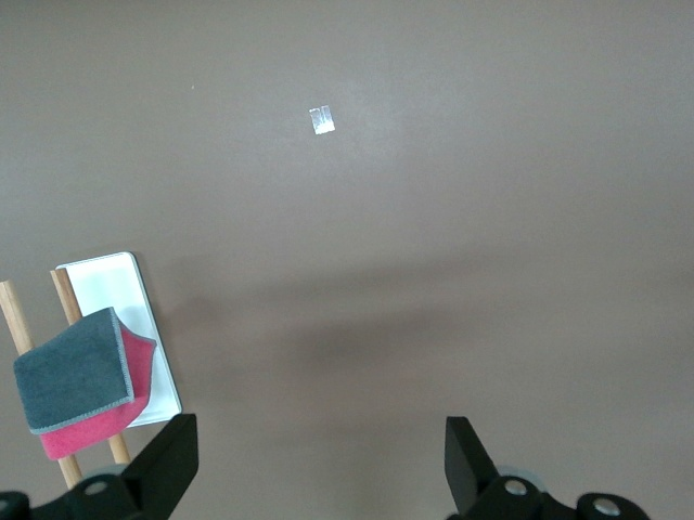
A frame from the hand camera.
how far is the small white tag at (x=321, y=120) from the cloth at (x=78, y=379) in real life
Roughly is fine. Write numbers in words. forty centimetres
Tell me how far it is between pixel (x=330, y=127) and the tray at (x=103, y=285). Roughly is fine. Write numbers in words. thirty-six centimetres
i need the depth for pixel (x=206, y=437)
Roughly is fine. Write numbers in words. fifty-nine centimetres
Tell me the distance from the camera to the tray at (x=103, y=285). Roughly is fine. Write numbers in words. fifty-five centimetres
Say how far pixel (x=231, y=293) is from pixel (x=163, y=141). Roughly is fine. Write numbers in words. twenty centimetres
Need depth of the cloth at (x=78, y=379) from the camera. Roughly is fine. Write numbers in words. forty-five centimetres
